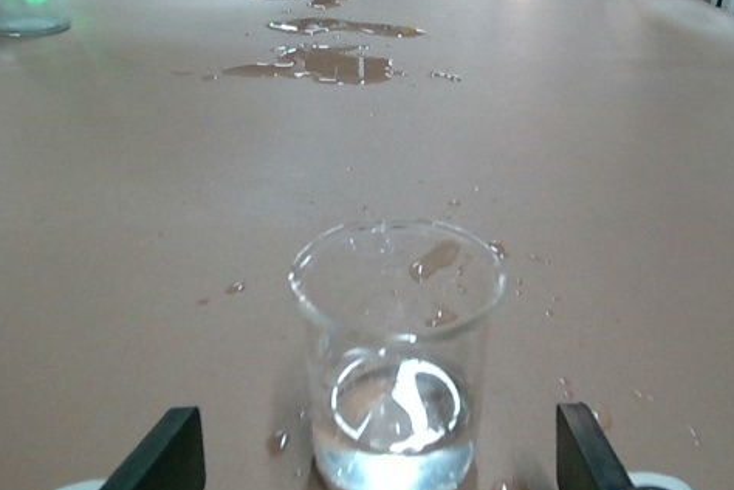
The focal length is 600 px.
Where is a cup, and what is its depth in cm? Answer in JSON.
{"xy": [395, 298], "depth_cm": 23.2}
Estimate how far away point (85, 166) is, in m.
0.320
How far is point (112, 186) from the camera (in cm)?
30.2
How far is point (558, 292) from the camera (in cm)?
23.9
